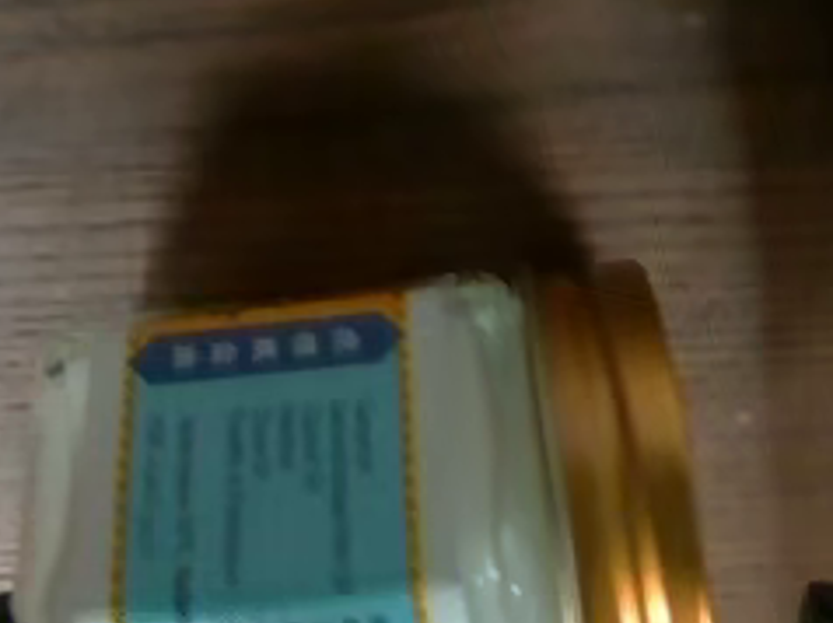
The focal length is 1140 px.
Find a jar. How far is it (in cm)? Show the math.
Pixel: (362, 582)
Edge pixels: (20, 587), (692, 493)
Apparent span = √((692 − 20)² + (587 − 493)²) = 679 px
Actual span ≈ 5.0 cm
Distance from the camera = focal length × actual span ÷ apparent span = 1140 × 5.0 ÷ 679 = 8.4 cm
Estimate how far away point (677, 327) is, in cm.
11.7
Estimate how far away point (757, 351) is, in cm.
11.9
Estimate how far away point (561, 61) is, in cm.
10.3
